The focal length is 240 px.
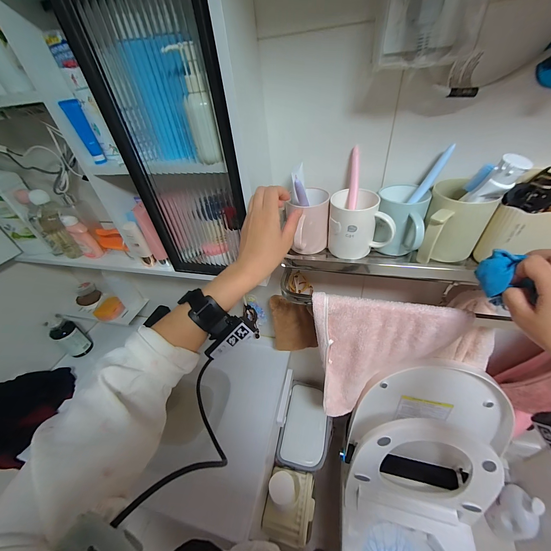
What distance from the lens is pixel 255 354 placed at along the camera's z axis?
780 millimetres

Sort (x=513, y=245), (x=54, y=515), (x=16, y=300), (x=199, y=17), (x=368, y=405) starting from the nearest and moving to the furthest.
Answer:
(x=54, y=515)
(x=199, y=17)
(x=513, y=245)
(x=368, y=405)
(x=16, y=300)

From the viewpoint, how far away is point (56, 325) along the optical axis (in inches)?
30.39

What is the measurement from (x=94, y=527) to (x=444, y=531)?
42.29 inches

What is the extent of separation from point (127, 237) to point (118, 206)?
0.070 m

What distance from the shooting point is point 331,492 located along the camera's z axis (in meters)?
1.071

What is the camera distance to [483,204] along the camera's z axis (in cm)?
34.1

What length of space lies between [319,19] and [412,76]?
14.8 cm

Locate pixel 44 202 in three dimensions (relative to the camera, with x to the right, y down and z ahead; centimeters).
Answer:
(-55.0, -17.3, 57.9)

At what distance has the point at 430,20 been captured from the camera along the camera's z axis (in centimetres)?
27.5

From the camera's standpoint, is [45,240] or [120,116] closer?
[120,116]

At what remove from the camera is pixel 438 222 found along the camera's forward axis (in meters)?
0.344

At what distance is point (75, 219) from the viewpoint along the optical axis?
0.587 m

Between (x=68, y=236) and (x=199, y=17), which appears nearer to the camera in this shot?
(x=199, y=17)

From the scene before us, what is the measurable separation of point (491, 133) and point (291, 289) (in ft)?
1.498

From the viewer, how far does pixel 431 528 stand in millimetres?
766

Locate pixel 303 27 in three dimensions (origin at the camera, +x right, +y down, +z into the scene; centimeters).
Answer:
(3.9, -34.6, 33.9)

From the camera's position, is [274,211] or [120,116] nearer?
[274,211]

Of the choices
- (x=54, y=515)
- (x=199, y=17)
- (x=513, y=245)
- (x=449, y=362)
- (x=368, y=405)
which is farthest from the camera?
(x=368, y=405)

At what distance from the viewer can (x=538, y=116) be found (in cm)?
32.3

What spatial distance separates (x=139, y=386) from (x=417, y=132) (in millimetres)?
513

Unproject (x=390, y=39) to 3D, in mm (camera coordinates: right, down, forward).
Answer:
(147, -301, 311)

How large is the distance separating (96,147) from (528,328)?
71.2cm
